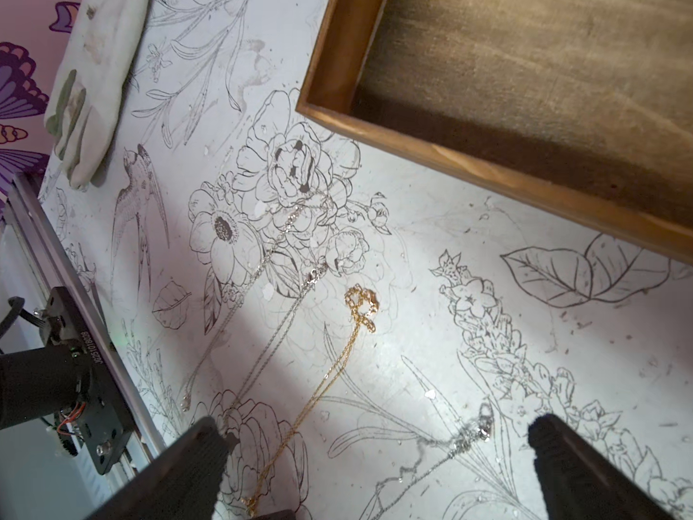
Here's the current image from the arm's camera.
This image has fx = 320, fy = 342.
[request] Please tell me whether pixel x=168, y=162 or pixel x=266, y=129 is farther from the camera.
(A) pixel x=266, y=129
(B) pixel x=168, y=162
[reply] B
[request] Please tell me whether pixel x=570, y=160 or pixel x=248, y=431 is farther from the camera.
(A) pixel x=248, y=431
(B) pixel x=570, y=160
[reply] A
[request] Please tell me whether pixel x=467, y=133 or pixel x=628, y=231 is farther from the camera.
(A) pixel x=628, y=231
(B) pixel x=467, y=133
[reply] B
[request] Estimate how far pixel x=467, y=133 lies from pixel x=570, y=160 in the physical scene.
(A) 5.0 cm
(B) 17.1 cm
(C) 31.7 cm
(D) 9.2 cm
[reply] A
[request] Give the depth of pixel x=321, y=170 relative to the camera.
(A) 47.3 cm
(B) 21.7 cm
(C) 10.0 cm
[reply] B
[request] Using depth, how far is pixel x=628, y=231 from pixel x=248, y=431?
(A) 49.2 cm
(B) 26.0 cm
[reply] B
